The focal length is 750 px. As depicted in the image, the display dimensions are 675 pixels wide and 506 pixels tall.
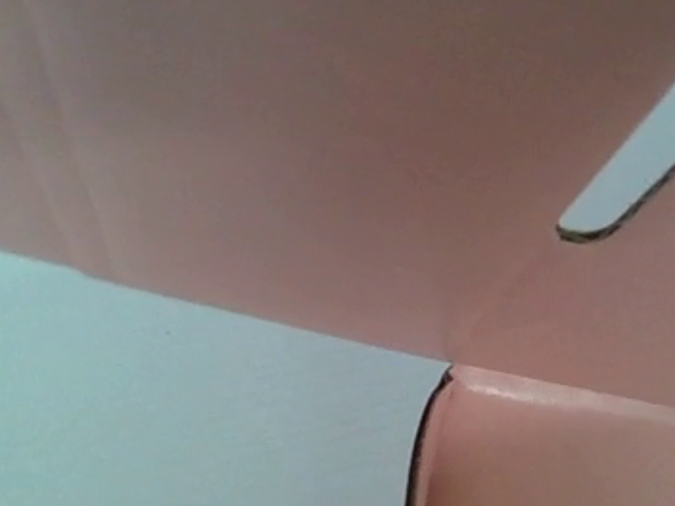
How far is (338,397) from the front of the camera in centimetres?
22.5

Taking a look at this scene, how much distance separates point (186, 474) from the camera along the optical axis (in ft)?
0.710

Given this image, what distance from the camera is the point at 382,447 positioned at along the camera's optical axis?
217mm

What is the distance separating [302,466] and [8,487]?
83mm

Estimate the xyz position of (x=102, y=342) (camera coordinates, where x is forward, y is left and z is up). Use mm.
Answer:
(236, 71, -28)

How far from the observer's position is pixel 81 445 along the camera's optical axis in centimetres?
22.1

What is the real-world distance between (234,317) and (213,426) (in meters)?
0.035

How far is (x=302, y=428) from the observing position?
221 mm

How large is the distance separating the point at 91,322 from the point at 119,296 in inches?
0.47

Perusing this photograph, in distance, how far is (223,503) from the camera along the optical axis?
0.212m

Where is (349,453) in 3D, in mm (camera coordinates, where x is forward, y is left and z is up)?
(217, -4, -58)

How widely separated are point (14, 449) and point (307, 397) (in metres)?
0.085

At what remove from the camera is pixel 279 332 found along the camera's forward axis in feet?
0.770

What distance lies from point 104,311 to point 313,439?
78 millimetres

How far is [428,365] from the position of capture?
0.748ft

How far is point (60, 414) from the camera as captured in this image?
0.226 metres

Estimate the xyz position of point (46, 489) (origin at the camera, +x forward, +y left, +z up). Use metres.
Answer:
(0.216, 0.082, -0.067)
